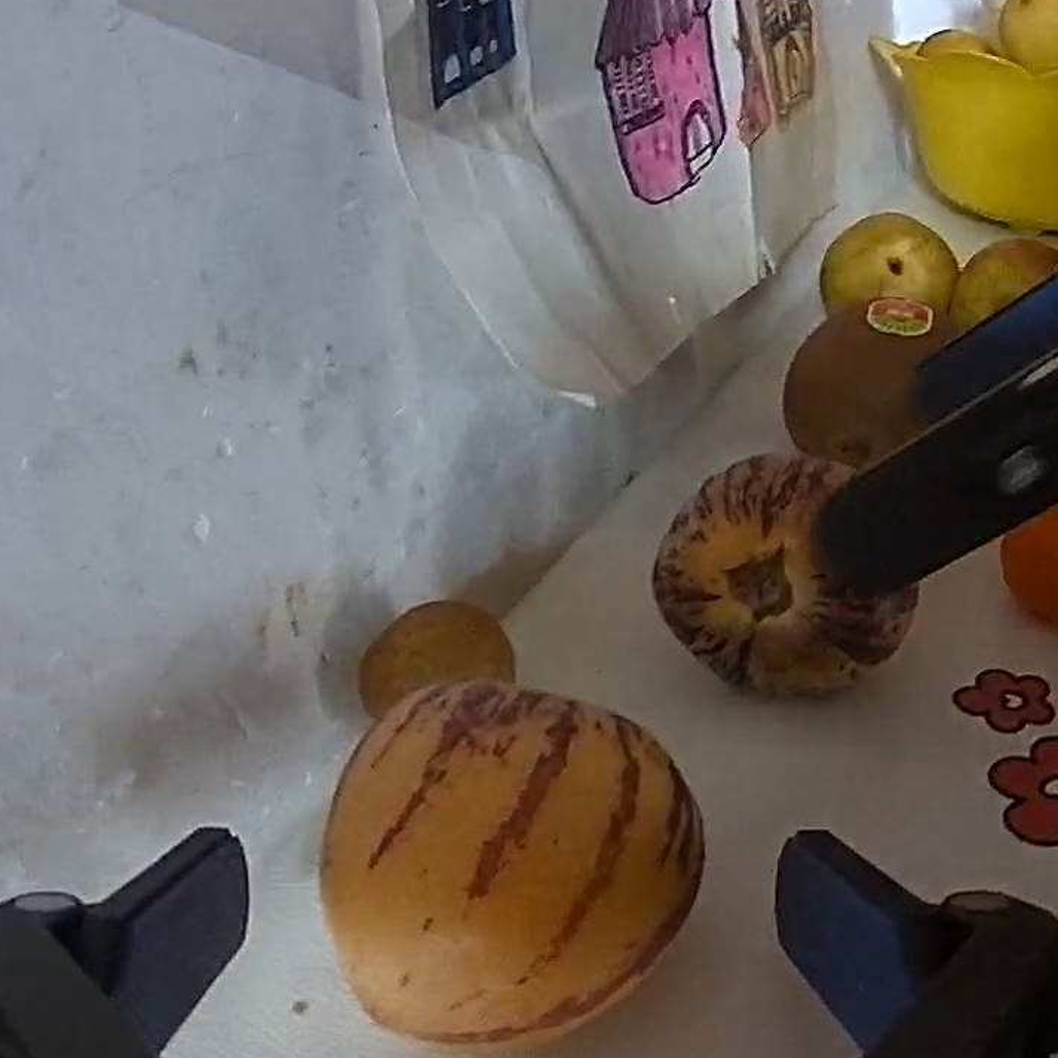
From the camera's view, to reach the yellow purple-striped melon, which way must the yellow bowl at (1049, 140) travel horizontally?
Left
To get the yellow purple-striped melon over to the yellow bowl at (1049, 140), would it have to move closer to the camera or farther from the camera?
Farther
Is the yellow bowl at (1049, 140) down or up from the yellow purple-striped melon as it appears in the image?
Up
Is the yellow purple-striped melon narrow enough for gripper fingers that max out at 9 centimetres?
Yes
